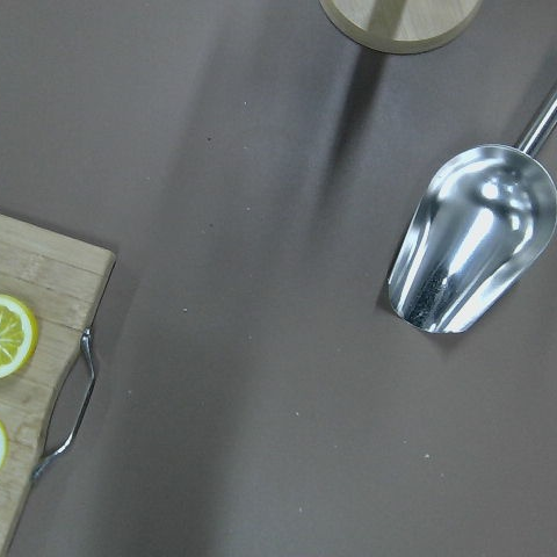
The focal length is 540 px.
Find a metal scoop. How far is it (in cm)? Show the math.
Pixel: (484, 221)
Edge pixels: (462, 153), (551, 236)
Apparent size = √((551 - 462)² + (236 - 153)²) = 122 px
Actual size ≈ 9.3 cm
Depth = focal length × actual size / apparent size = 540 × 9.3 / 122 = 41.2 cm
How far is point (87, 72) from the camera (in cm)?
45.5
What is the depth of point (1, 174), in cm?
43.9
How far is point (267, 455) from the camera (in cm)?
40.1
